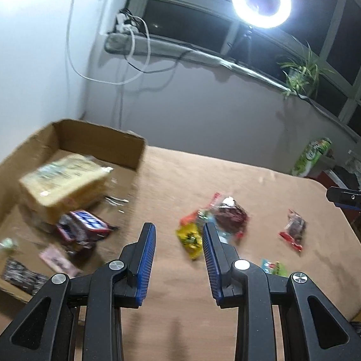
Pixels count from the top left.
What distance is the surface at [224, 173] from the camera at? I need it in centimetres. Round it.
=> 39 cm
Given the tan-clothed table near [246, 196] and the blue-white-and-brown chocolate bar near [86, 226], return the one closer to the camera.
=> the blue-white-and-brown chocolate bar
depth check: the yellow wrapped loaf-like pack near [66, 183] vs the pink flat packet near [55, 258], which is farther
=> the yellow wrapped loaf-like pack
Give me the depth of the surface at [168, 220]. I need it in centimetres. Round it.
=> 27 cm
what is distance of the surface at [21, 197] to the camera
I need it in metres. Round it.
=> 0.20 m
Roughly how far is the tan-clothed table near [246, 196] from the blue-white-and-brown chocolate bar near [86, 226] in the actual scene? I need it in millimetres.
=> 294 mm
